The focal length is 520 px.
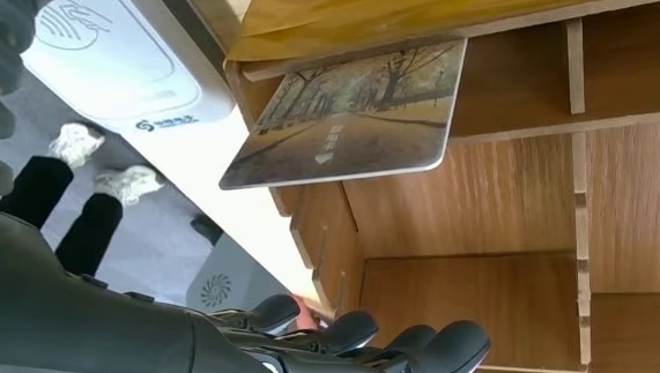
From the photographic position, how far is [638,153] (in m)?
0.191

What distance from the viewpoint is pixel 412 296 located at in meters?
0.253

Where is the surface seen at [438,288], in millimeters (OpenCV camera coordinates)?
(53, 50, 249)

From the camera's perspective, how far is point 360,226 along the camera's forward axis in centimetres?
26.7

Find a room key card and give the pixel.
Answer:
(351, 117)

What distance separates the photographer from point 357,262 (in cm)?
26.6

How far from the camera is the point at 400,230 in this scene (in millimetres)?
260

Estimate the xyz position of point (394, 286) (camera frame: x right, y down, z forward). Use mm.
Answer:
(33, 51, 260)

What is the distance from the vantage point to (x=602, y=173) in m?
0.202

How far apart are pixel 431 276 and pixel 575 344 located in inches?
2.90

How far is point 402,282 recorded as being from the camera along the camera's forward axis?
0.854 feet

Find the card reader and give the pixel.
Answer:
[113, 58]

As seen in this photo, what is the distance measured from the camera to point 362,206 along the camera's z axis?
0.844 feet
